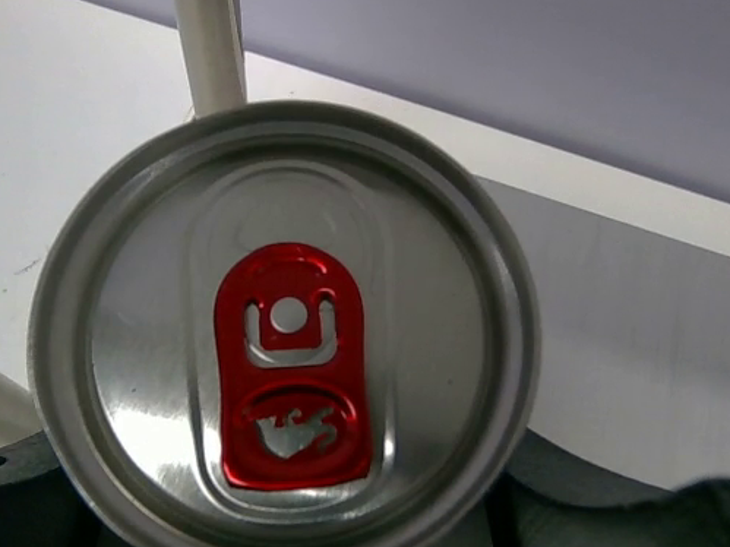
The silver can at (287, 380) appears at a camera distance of 7.2 cm.
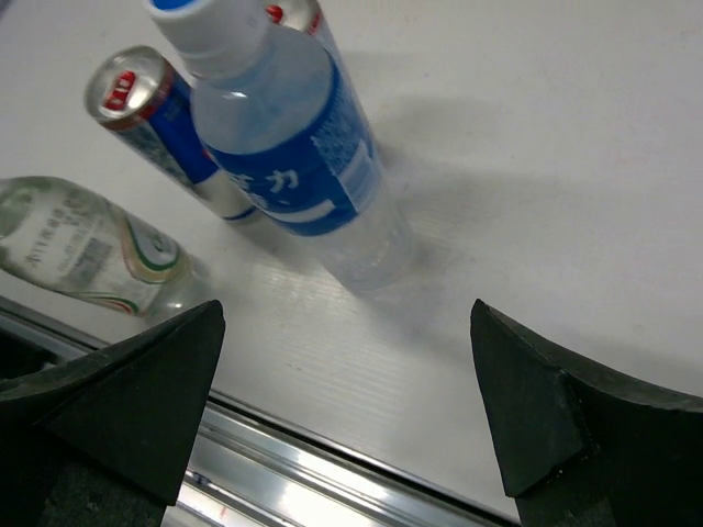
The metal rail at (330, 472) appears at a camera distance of 26.1 cm.
